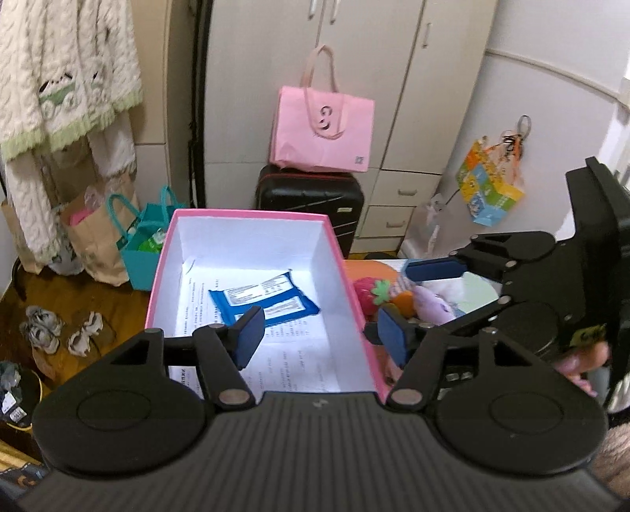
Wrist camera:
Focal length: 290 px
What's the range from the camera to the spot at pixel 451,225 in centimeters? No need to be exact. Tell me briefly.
Looks like 126 cm.
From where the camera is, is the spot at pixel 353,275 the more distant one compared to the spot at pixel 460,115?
no
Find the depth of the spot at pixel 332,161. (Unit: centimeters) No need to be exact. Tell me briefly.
Estimated at 94 cm.
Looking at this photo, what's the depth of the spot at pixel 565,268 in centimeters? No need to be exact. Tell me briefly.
About 14 cm.
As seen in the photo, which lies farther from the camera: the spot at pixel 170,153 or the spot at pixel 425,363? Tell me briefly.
The spot at pixel 170,153 is further.
